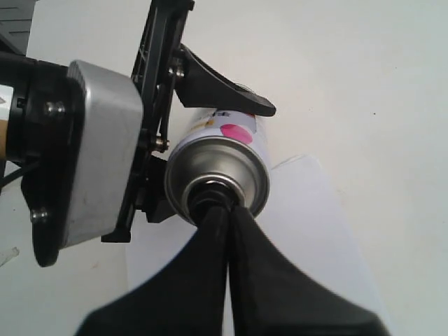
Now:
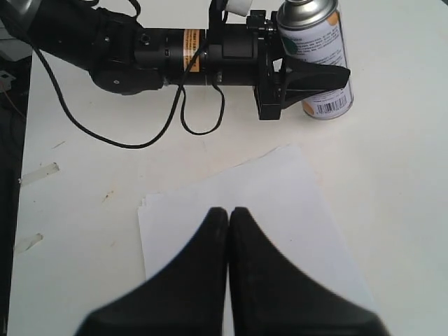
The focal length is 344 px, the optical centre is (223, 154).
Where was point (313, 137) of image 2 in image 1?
[335, 146]
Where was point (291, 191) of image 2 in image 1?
[307, 211]
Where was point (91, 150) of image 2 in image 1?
hidden
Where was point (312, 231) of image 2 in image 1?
[333, 264]
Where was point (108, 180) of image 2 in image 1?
hidden
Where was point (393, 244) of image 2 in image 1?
[436, 286]
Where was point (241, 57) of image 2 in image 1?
moved
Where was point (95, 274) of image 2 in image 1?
[73, 300]
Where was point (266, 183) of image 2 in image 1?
[277, 200]
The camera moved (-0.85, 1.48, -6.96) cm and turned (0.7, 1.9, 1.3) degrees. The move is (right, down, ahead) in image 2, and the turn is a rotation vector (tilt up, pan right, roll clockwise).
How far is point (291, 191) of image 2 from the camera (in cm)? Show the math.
Same point in image 1: (307, 211)
Lens distortion: small
Corrected for the turn = (307, 211) rotated by (-0.7, -1.9, -1.3) degrees = (296, 213)
Parallax in y = 213 - 191 = 22 px
Pixels from centre = 213 - 154 = 59 px
Depth = (focal length * move down - pixels from centre * move ahead) / parallax = (344 * 1.48 - 59 * (-6.96)) / 22 = (509.12 - (-410.64)) / 22 = 919.76 / 22 = 41.8 cm
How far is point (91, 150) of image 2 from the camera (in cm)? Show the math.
Same point in image 1: hidden, so can't triangulate
Estimated depth ~ 54.1 cm
